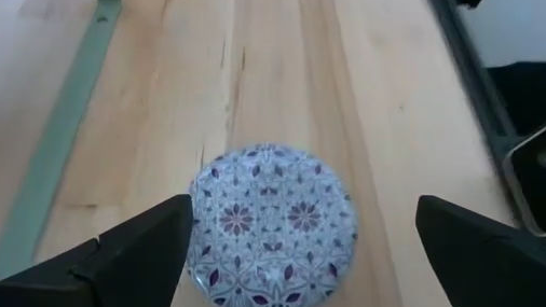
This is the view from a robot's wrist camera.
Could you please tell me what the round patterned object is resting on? The round patterned object is resting on a light wooden surface.
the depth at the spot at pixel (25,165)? Looks like 16.5cm.
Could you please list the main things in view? A round floral-patterned object, a wooden surface, a green strip, black gripper fingers and a dark-edged object at the right.
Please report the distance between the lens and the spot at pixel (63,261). The spot at pixel (63,261) sits about 6.5cm away.
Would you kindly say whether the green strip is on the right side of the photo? No, it's on the left side.
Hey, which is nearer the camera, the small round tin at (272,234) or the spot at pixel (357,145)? That would be the small round tin at (272,234).
